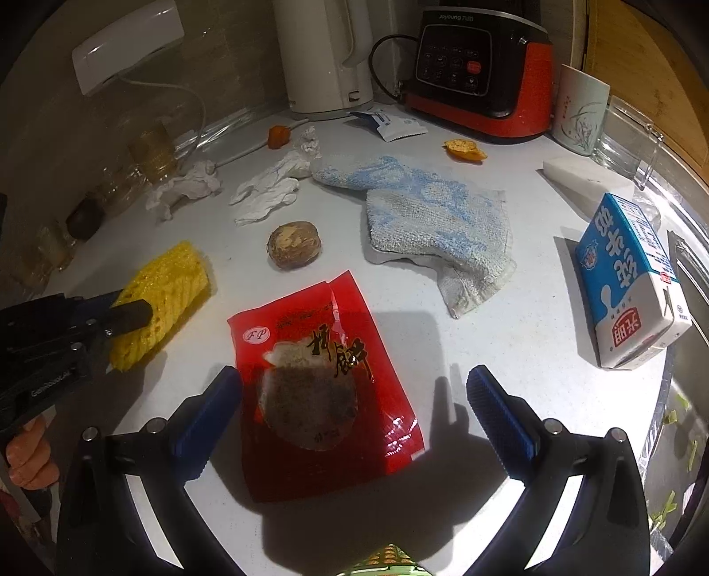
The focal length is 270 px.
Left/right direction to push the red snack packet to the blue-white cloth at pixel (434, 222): right.
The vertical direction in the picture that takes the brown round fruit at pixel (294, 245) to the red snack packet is down.
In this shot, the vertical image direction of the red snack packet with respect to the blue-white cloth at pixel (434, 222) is down.
